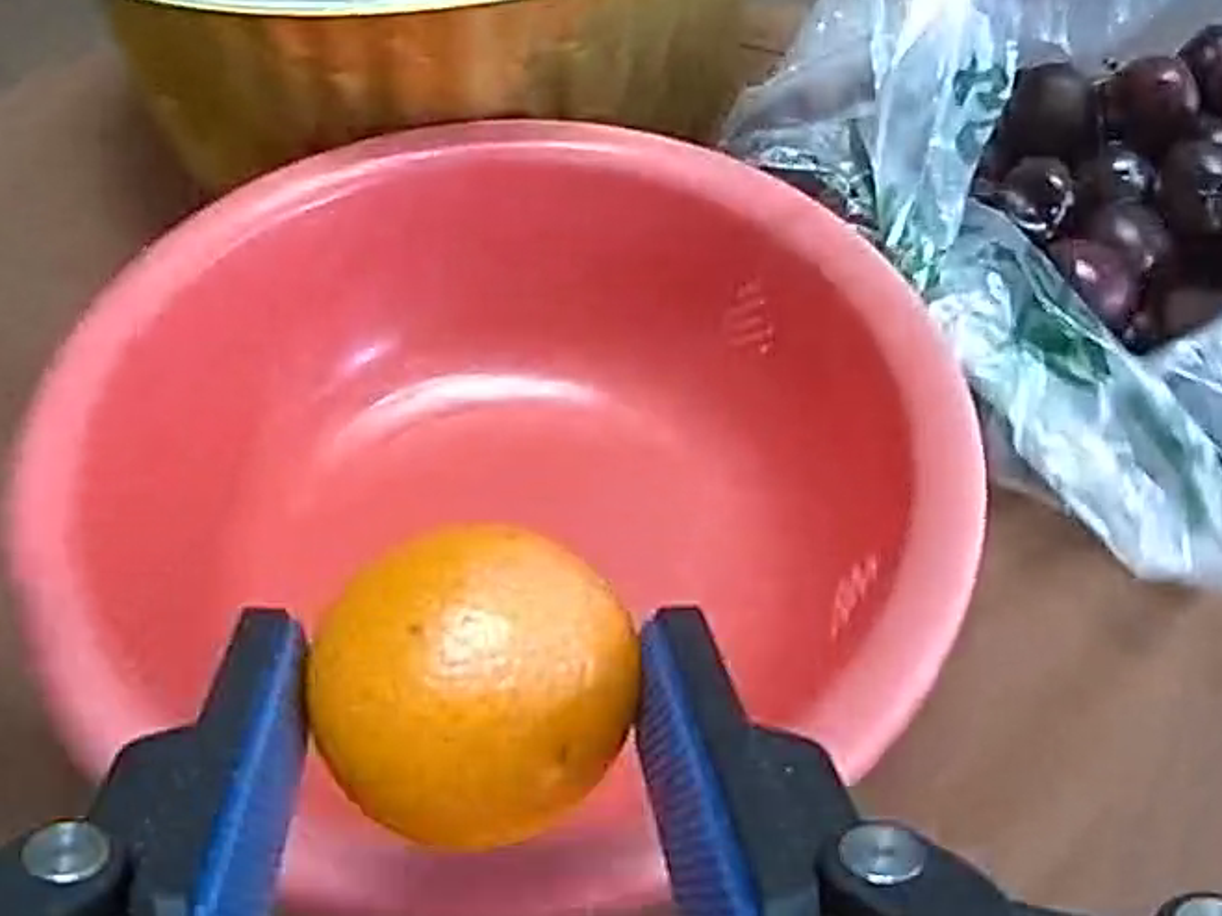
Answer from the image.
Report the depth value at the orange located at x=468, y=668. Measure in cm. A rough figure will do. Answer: 11 cm
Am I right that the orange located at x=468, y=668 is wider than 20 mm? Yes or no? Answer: Yes
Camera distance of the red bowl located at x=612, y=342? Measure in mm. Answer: 289 mm
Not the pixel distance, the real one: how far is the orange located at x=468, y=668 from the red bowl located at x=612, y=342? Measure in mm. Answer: 187 mm
